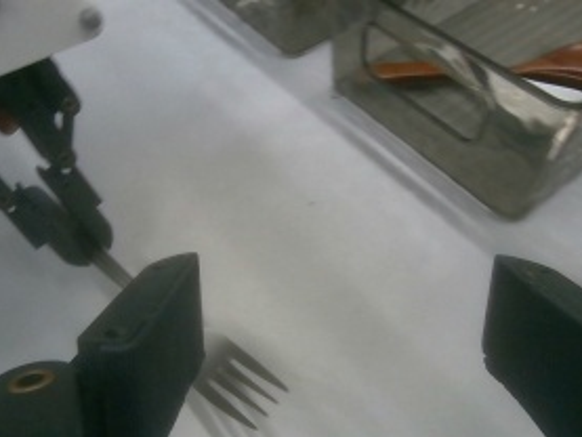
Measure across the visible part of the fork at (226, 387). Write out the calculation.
Real size ≈ 2.6 cm
Edge pixels: (213, 405), (251, 357)
Apparent size = sqrt((251 - 213)^2 + (405 - 357)^2) = 61 px
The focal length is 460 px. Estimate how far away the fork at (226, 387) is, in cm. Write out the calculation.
Distance = focal length * real size / apparent size = 460 * 2.6 / 61 = 19.6 cm
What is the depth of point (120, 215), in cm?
25.7
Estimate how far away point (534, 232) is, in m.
0.234
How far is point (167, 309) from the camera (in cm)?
7.7
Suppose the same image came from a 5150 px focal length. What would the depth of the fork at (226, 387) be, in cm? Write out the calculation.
Distance = focal length * real size / apparent size = 5150 * 2.6 / 61 = 219.5 cm
